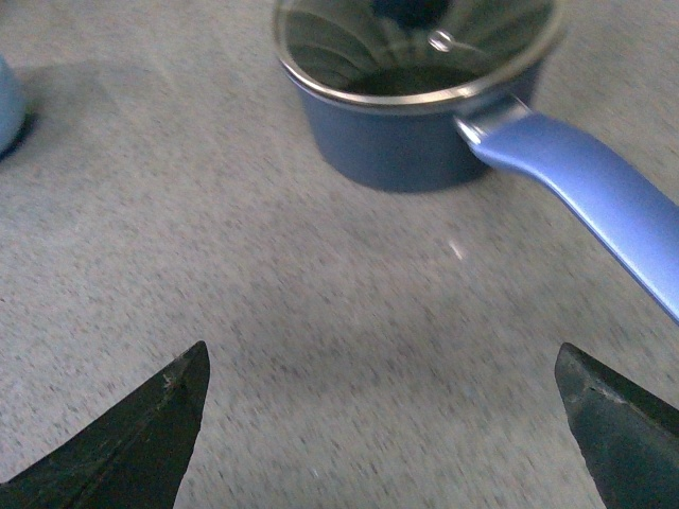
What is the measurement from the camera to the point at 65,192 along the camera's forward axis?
0.354 meters

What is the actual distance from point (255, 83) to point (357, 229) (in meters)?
0.183

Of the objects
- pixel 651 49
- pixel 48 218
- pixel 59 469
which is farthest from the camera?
pixel 48 218

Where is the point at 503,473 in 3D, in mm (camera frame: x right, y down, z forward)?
(80, 104, 204)

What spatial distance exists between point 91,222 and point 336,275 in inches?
8.21

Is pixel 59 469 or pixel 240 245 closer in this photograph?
pixel 59 469

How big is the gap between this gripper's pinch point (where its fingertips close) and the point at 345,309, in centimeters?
15.8

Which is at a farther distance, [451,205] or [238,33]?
[238,33]

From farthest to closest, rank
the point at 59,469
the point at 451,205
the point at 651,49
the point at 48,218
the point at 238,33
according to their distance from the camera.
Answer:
1. the point at 238,33
2. the point at 48,218
3. the point at 651,49
4. the point at 451,205
5. the point at 59,469

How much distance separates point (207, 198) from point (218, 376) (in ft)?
0.449

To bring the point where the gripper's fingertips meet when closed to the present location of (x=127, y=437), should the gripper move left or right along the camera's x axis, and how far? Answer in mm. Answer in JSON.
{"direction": "left", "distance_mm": 43}

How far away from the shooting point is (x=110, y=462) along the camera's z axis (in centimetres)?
6.4

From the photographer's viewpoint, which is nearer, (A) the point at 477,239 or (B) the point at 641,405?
(B) the point at 641,405

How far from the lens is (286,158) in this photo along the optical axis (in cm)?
32.3

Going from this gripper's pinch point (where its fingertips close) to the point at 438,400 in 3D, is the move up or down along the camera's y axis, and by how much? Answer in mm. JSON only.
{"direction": "down", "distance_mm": 53}

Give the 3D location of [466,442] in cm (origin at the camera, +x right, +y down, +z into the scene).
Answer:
(6.4, 9.3, 21.3)

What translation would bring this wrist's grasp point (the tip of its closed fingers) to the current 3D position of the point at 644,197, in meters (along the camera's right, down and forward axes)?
(0.107, -0.046, 0.057)

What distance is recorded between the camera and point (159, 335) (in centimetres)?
27.5

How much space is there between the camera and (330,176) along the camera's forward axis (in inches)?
12.07

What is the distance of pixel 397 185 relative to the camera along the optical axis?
0.275 meters

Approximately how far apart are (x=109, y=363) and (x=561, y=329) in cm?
27.6

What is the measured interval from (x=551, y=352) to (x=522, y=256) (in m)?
0.059

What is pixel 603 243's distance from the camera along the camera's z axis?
16.0 cm

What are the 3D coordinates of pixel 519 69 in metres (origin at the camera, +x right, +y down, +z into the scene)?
(0.088, -0.093, 0.205)

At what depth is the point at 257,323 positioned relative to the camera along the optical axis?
265mm

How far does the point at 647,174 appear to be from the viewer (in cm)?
25.9
